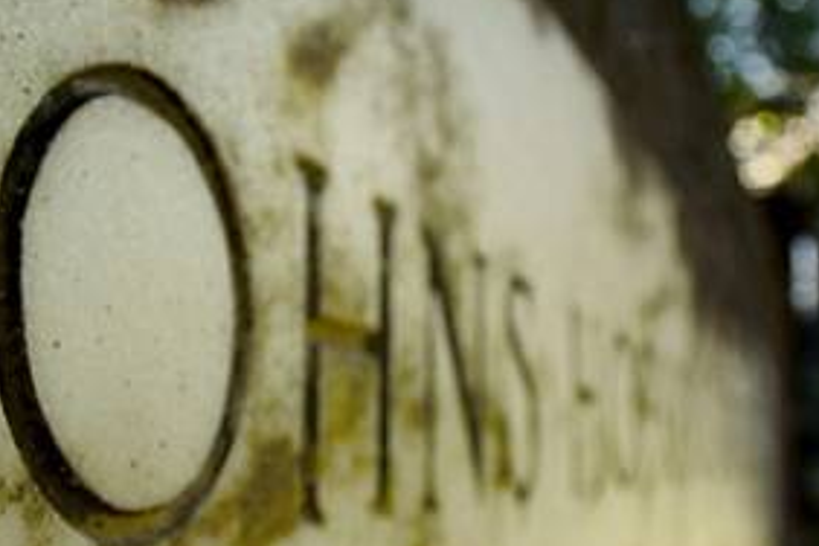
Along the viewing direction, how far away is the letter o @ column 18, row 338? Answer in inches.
14.7 in

